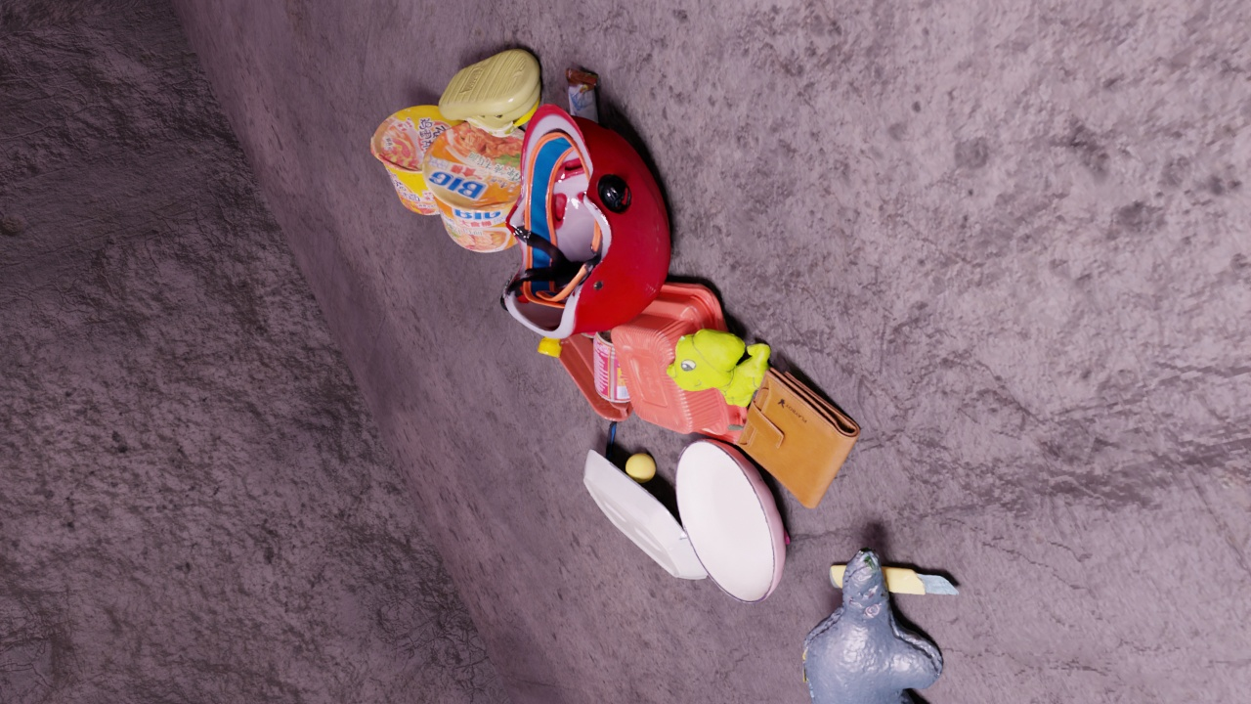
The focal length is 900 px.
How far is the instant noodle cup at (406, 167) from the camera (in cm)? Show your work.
Edges: (420, 105), (420, 214)
Physical size parallel to the image plane ≈ 16.3 cm
Size in pixels = 214 - 105 = 109 px
Depth = focal length * physical size / size in pixels = 900 * 16.3 / 109 = 134.6 cm
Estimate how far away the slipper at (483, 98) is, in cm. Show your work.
Edges: (439, 99), (540, 98)
Physical size parallel to the image plane ≈ 12.6 cm
Size in pixels = sqrt((540 - 439)^2 + (99 - 98)^2) = 101 px
Depth = focal length * physical size / size in pixels = 900 * 12.6 / 101 = 112.3 cm
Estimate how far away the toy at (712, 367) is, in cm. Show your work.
Edges: (675, 348), (764, 377)
Physical size parallel to the image plane ≈ 9.4 cm
Size in pixels = sqrt((764 - 675)^2 + (377 - 348)^2) = 94 px
Depth = focal length * physical size / size in pixels = 900 * 9.4 / 94 = 90.0 cm
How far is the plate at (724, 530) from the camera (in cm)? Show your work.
Edges: (693, 442), (767, 596)
Physical size parallel to the image plane ≈ 19.6 cm
Size in pixels = sqrt((767 - 693)^2 + (596 - 442)^2) = 171 px
Depth = focal length * physical size / size in pixels = 900 * 19.6 / 171 = 103.2 cm
